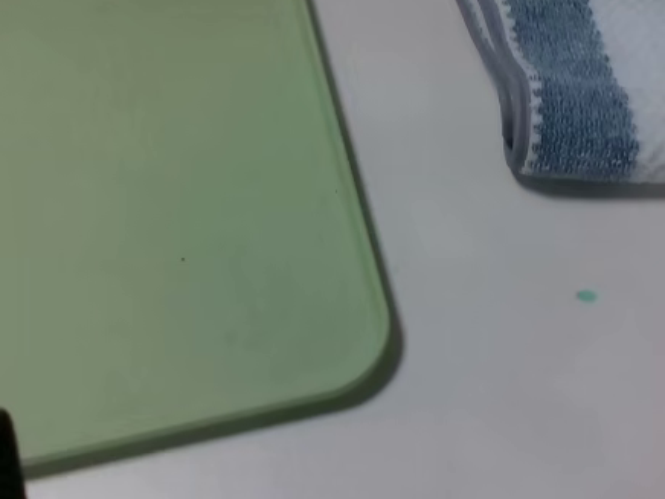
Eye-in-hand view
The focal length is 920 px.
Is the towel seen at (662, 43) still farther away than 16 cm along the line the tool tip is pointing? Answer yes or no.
Yes.
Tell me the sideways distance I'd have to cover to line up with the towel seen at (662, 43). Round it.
Right 14 cm.
